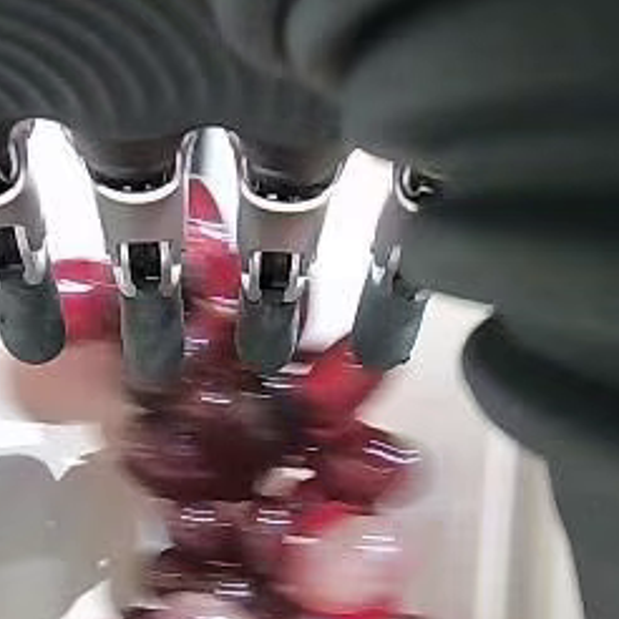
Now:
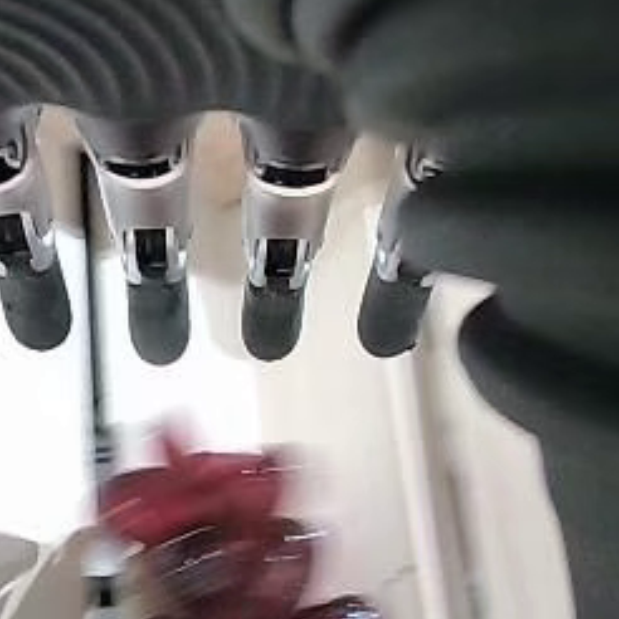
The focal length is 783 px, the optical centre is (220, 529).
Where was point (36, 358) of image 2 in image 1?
hidden
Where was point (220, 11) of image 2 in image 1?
on the gripper
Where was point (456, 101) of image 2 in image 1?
on the gripper
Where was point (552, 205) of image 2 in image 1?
on the gripper
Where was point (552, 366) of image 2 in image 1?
on the gripper
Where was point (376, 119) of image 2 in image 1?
on the gripper
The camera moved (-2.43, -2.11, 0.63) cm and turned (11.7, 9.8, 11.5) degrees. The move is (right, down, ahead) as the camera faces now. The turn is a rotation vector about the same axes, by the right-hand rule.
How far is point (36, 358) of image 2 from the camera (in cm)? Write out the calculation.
Match in image 1: hidden, so can't triangulate
Depth ≈ 21.6 cm
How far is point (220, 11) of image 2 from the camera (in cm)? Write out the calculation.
Match in image 1: it moves with the camera, so can't triangulate
Depth ≈ 6.6 cm
